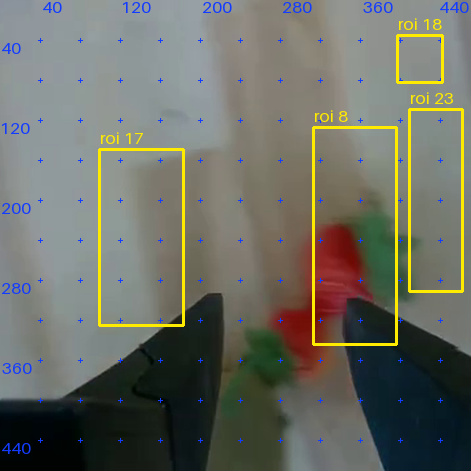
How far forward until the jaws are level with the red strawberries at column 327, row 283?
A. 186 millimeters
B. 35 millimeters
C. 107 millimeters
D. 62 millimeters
B
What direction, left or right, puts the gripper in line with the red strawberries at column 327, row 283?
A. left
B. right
B
